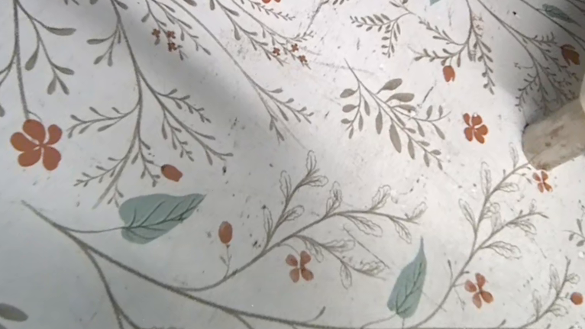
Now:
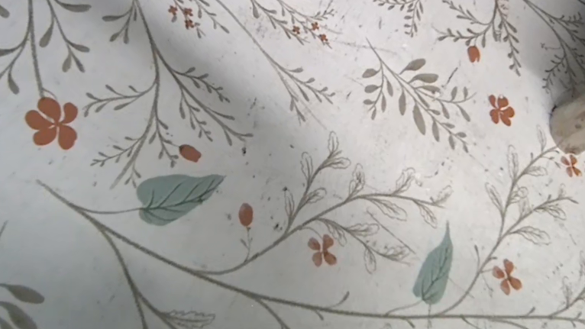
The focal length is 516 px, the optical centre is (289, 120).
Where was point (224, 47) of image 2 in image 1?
[206, 69]
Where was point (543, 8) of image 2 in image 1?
[517, 29]
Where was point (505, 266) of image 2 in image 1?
[477, 279]
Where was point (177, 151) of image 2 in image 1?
[159, 171]
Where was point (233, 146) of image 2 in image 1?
[213, 165]
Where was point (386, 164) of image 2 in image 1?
[362, 182]
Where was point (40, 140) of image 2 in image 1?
[24, 161]
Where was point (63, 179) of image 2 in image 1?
[47, 200]
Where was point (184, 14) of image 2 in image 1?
[167, 36]
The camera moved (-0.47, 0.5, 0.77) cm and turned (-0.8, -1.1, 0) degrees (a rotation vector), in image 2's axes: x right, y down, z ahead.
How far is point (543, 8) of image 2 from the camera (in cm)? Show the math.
Same point in image 1: (517, 29)
Lens distortion: small, but non-square pixels can throw off triangulation
Depth by eye ≈ 30.5 cm
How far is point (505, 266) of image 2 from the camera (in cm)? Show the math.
Same point in image 1: (477, 279)
Lens distortion: small, but non-square pixels can throw off triangulation
Depth by eye ≈ 22.7 cm
